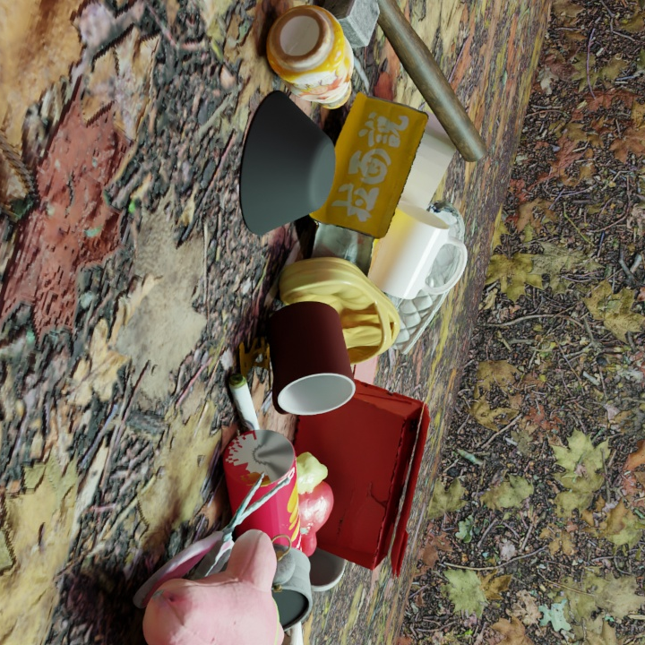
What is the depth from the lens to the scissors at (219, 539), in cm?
70.5
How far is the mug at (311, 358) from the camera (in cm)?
78.8
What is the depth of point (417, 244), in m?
0.909
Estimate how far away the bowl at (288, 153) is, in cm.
70.8
